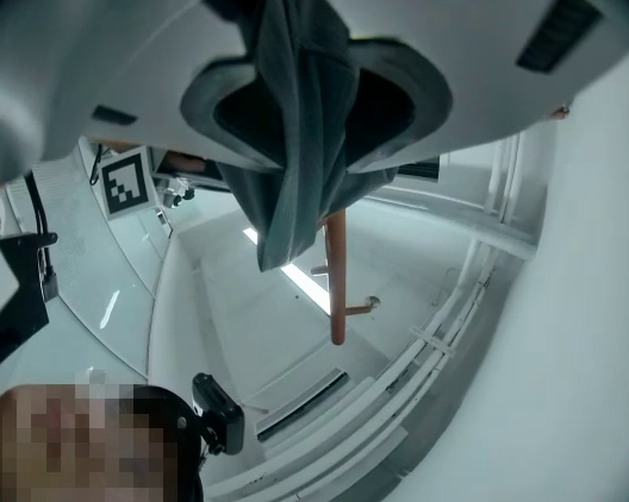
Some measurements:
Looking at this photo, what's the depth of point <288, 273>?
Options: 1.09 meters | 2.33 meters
2.33 meters
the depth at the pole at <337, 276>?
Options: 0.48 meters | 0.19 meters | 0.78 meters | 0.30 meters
0.30 meters
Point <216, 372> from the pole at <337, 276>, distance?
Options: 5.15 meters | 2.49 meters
2.49 meters
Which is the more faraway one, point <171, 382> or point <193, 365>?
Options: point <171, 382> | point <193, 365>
point <193, 365>
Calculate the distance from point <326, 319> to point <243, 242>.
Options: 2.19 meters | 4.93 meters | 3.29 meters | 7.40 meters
3.29 meters
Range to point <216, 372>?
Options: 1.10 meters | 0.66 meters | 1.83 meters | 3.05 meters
1.83 meters
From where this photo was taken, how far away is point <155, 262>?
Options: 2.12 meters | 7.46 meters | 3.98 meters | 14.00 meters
2.12 meters
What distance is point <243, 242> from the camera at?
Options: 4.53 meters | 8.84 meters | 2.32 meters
4.53 meters
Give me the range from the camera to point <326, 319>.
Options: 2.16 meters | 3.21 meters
2.16 meters
